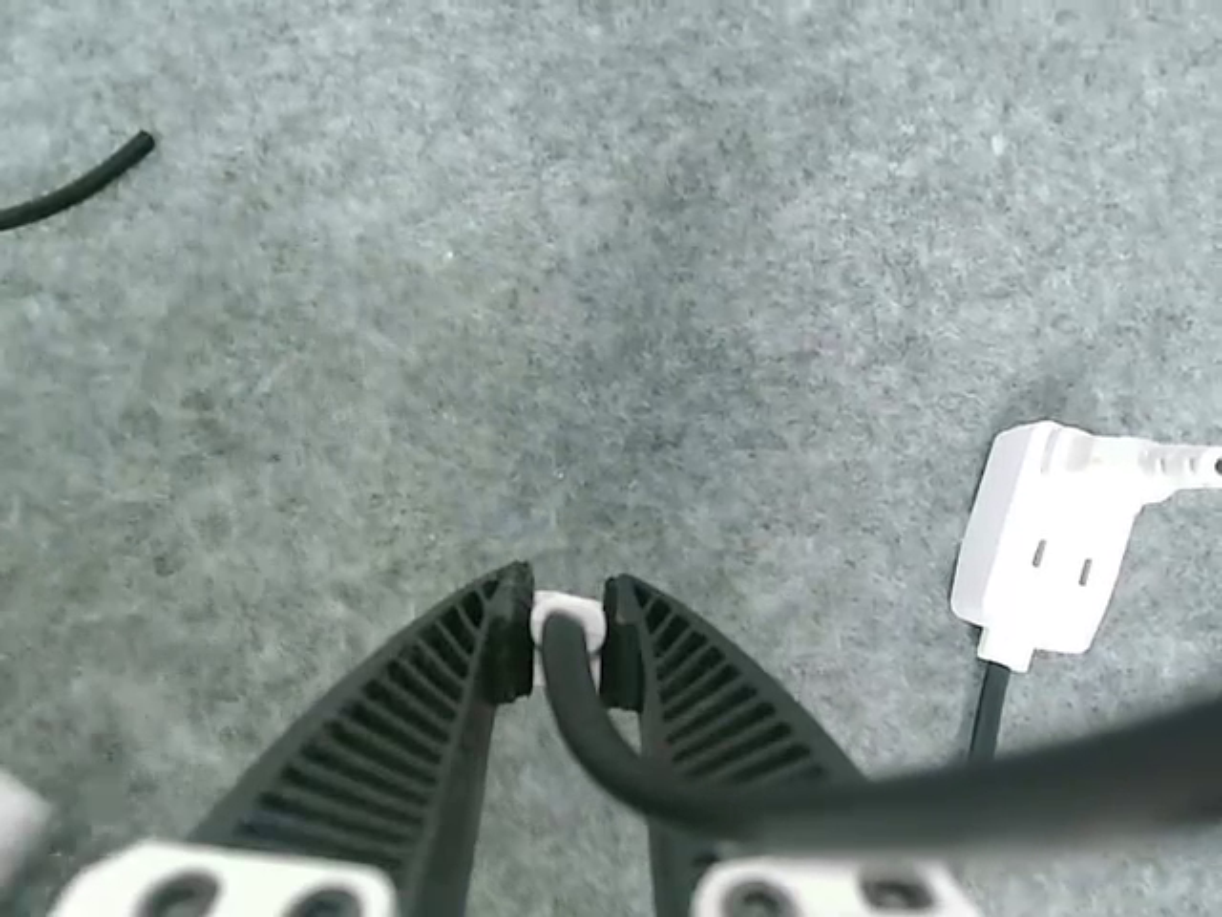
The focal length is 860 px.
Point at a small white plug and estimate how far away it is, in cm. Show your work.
Location: (1062, 495)
Endpoints: (1069, 652), (1101, 436)
Size in pixels = √((1101 - 1069)² + (652 - 436)²) = 218 px
Real size ≈ 5.0 cm
Depth = focal length × real size / size in pixels = 860 × 5.0 / 218 = 19.7 cm
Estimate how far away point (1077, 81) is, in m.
0.246
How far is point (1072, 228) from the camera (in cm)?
23.7
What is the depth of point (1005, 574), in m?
0.198
